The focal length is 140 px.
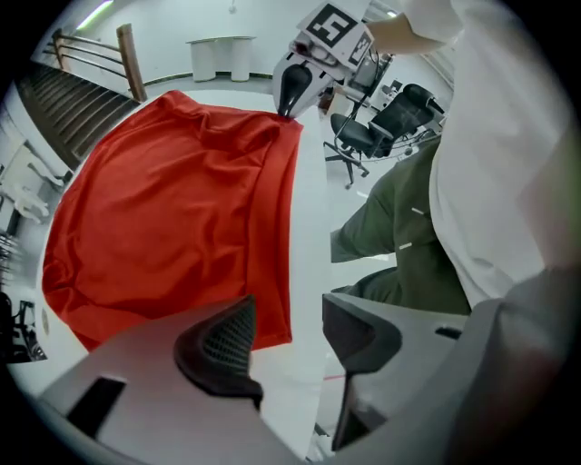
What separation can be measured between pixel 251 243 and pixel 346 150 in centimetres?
155.6

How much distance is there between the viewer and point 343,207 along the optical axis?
121.0 centimetres

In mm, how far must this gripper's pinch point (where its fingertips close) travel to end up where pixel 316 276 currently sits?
46

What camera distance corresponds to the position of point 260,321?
0.118m

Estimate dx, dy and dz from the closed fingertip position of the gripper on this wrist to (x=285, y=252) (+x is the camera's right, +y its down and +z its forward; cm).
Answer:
(-1.1, -3.1, 3.2)

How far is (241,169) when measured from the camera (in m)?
0.165

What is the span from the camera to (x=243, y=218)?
5.86 inches

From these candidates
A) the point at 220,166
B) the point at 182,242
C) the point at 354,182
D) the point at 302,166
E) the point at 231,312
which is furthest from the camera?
the point at 354,182

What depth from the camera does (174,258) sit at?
11.6 centimetres

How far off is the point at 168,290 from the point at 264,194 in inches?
5.72

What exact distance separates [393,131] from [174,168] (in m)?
1.500

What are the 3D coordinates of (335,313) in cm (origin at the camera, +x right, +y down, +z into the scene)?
(2.9, 5.2, 7.5)

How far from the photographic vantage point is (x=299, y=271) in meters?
0.148

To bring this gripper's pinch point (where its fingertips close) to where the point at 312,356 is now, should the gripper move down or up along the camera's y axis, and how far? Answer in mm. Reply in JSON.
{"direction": "down", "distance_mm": 81}

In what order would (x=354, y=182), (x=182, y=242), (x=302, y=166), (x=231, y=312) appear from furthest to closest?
1. (x=354, y=182)
2. (x=302, y=166)
3. (x=182, y=242)
4. (x=231, y=312)

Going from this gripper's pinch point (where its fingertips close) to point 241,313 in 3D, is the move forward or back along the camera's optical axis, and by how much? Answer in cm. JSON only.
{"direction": "back", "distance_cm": 4.0}

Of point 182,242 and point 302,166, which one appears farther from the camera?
point 302,166

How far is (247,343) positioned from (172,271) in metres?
0.103

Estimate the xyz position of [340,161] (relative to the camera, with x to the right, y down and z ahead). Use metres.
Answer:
(0.601, -0.793, 1.422)

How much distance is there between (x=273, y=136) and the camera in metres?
0.189

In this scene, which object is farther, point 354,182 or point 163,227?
point 354,182

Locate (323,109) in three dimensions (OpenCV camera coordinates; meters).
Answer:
(0.614, -2.117, 1.902)

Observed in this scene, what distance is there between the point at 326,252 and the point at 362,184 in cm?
153.9

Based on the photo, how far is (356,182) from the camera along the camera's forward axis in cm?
136.6

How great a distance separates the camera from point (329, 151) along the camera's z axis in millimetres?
1379

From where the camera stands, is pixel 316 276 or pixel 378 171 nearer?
pixel 316 276

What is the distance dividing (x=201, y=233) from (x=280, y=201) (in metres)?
0.093
